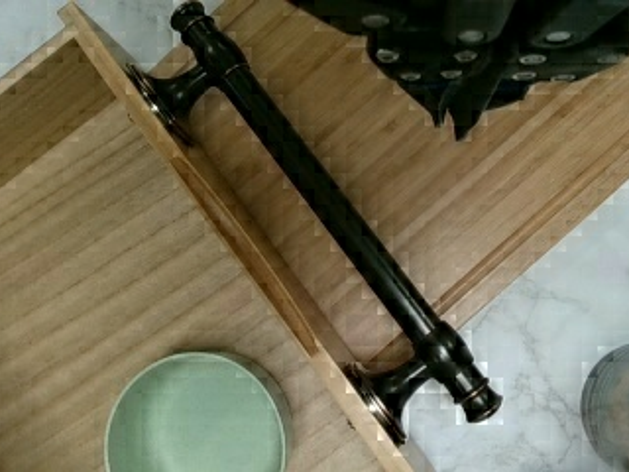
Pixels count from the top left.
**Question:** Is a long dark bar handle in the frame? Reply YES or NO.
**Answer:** YES

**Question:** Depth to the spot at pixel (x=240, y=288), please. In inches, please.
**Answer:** Roughly 16.7 in from the viewpoint.

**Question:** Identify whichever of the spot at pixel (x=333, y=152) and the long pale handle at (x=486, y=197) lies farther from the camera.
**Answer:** I'd need a view that shows the long pale handle, and this one doesn't.

